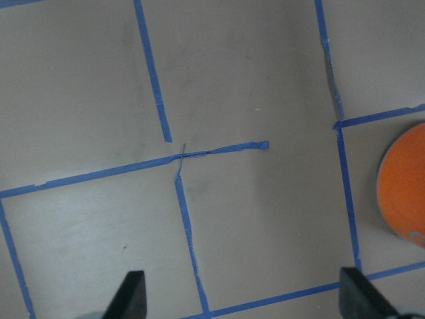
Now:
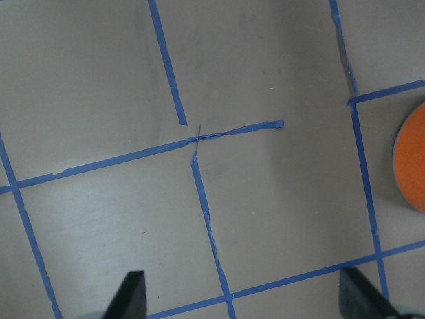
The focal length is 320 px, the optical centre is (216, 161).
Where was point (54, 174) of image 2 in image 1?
[36, 186]
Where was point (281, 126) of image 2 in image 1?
[266, 147]
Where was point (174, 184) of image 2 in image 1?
[156, 200]
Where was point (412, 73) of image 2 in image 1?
[399, 100]
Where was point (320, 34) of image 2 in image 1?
[308, 58]
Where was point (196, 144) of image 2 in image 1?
[180, 161]
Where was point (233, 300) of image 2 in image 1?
[212, 318]
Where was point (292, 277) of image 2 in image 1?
[272, 297]
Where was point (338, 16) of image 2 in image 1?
[327, 41]
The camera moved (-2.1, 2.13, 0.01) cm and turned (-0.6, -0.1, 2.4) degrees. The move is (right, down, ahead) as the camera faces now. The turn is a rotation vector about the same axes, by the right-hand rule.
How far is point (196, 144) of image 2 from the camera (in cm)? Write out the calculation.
Same point in image 1: (180, 161)
Lens distortion: small
Corrected for the turn = (180, 161) rotated by (0.6, 0.1, -2.4) degrees = (181, 159)
Disparity in x = 181 - 196 = -15 px
Pixels from centre = 181 - 216 = -35 px
Depth = (focal length · move right - pixels from centre · move ahead) / disparity = (320 · (-2.1) - (-35) · 0.01) / (-15) = (-672 - (-0.35)) / (-15) = -671.65 / (-15) = 44.8 cm
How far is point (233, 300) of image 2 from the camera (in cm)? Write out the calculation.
Same point in image 1: (212, 318)
Lens distortion: small
Corrected for the turn = (212, 318) rotated by (0.6, 0.1, -2.4) degrees = (219, 314)
Disparity in x = 219 - 233 = -14 px
Pixels from centre = 219 - 216 = 3 px
Depth = (focal length · move right - pixels from centre · move ahead) / disparity = (320 · (-2.1) - 3 · 0.01) / (-14) = (-672 - 0.03) / (-14) = -672.03 / (-14) = 48.0 cm
